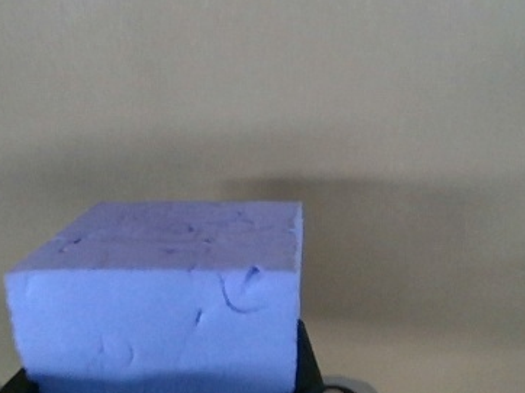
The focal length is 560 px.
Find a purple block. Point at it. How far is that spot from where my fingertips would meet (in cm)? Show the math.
Where the fingertips would meet: at (179, 342), depth ≈ 16.4 cm
Purple block: at (157, 311), depth ≈ 11.1 cm
Forward = object depth − fingertip depth = 11.1 − 16.4 = -5.3 cm
Right of the fingertips ≈ -0.1 cm
Down from the fingertips ≈ -2.6 cm
Total distance = √(forward² + right² + down²) = √((-5.3)² + (-0.1)² + (-2.6)²) = 5.9 cm
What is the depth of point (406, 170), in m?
0.201
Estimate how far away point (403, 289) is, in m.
0.210
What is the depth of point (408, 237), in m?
0.206
